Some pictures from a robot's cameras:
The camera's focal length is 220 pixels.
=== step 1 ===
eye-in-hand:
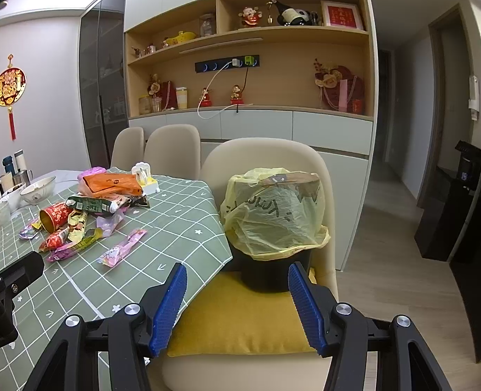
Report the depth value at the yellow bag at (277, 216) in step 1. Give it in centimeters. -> 40.2
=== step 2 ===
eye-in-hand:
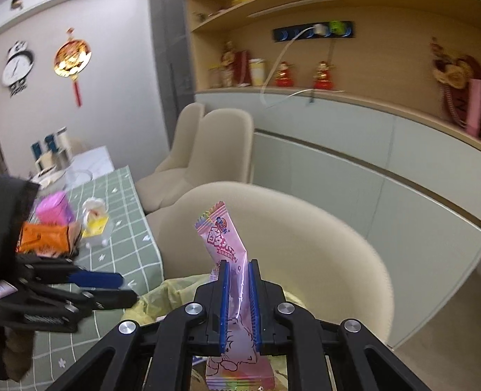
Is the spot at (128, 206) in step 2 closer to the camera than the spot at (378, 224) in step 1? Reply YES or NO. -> YES
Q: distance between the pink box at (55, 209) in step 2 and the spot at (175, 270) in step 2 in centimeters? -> 32.9
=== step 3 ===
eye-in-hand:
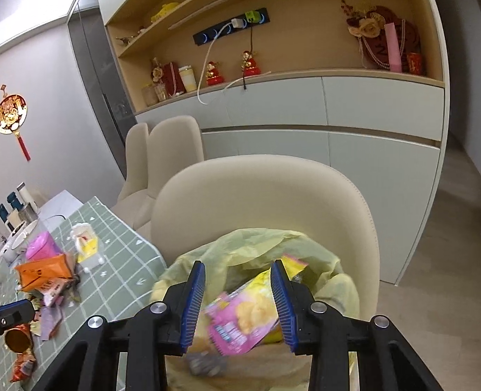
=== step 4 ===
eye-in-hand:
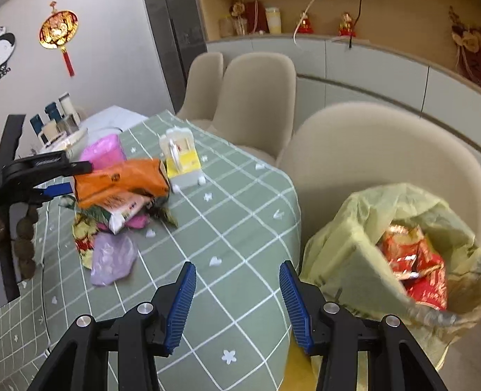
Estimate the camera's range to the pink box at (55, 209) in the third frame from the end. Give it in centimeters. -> 35.5
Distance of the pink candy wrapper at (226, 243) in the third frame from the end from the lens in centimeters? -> 12.6
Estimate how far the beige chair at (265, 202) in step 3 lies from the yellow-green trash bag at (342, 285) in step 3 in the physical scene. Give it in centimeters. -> 15.2
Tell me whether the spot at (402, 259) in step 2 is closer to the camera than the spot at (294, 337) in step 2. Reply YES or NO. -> NO
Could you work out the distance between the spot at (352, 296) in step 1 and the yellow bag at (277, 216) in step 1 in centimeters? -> 105.1
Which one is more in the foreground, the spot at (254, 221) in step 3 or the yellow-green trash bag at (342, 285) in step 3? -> yellow-green trash bag at (342, 285) in step 3
